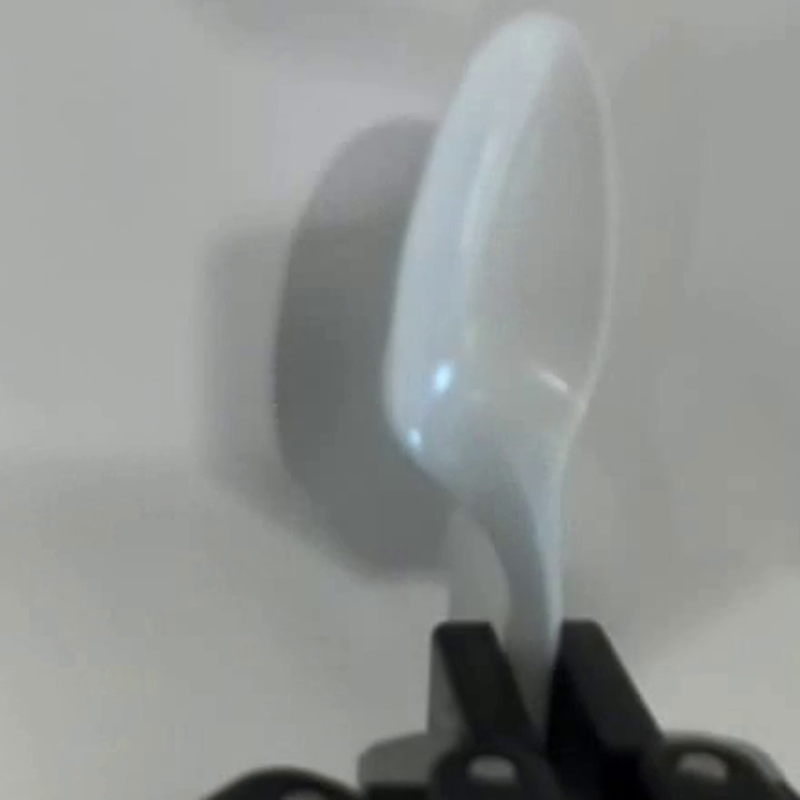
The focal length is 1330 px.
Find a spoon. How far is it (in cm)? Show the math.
Pixel: (500, 302)
Edge pixels: (389, 346), (596, 375)
Apparent size = √((596 - 389)² + (375 - 346)²) = 209 px
Real size ≈ 2.8 cm
Distance from the camera = focal length · real size / apparent size = 1330 · 2.8 / 209 = 17.8 cm
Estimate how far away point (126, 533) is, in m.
0.18
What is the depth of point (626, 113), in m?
0.17
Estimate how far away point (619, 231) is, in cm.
17.3
